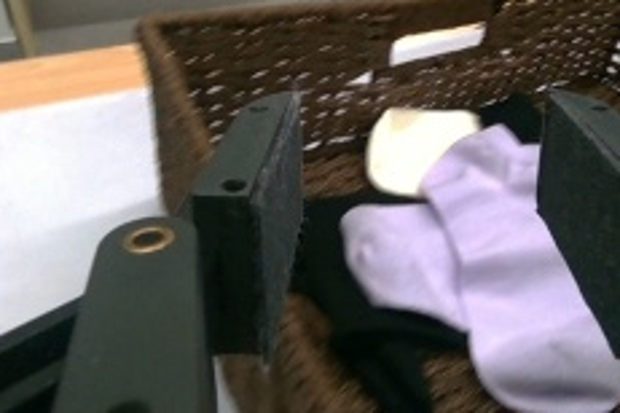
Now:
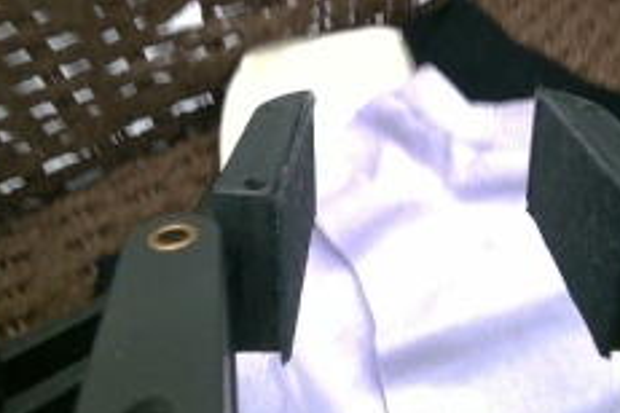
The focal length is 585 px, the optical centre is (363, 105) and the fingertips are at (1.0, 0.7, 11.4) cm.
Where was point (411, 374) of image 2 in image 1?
[479, 284]
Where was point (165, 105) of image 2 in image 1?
[330, 134]
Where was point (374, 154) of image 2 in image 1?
[461, 169]
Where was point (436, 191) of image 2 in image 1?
[497, 188]
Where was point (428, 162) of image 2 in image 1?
[492, 173]
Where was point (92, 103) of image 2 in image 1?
[304, 116]
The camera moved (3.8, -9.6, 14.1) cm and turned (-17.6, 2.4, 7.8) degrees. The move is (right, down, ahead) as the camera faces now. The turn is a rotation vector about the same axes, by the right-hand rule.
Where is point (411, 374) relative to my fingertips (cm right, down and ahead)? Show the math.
In image 1: (479, 284)
Lens distortion: small
Corrected for the turn = (479, 284) rotated by (17.6, -2.4, -7.8) degrees = (460, 84)
Disparity in y = 84 - 374 = -290 px
Pixels from centre = 84 - 105 = -21 px
Depth = (focal length * move down - pixels from centre * move ahead) / disparity = (585 * (-9.6) - (-21) * 14.1) / (-290) = (-5616 - (-296.1)) / (-290) = -5319.9 / (-290) = 18.3 cm
Right of the camera = (x - centre x) * depth / focal length = (411 - 363) * 18.3 / 585 = 1.5 cm
Down from the camera = (y - centre y) * depth / focal length = (374 - 105) * 18.3 / 585 = 8.4 cm
Offset = (right, down, depth) - fingertips = (1.5, 8.4, 18.3) - (1.0, 0.7, 11.4) = (0.5, 7.7, 6.9) cm
Would the fingertips close on that exact spot? no
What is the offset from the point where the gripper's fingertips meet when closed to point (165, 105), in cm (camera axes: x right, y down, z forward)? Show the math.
In image 1: (330, 134)
Lens distortion: small
Corrected for the turn = (330, 134) rotated by (17.6, -2.4, -7.8) degrees = (296, -43)
Disparity in y = -43 - 105 = -148 px
Pixels from centre = -43 - 105 = -148 px
Depth = (focal length * move down - pixels from centre * move ahead) / disparity = (585 * (-9.6) - (-148) * 14.1) / (-148) = (-5616 - (-2086.8)) / (-148) = -3529.2 / (-148) = 23.8 cm
Right of the camera = (x - centre x) * depth / focal length = (165 - 363) * 23.8 / 585 = -8.1 cm
Down from the camera = (y - centre y) * depth / focal length = (105 - 105) * 23.8 / 585 = 0.0 cm
Offset = (right, down, depth) - fingertips = (-8.1, 0.0, 23.8) - (1.0, 0.7, 11.4) = (-9.1, -0.7, 12.4) cm
Would the fingertips close on that exact spot? no
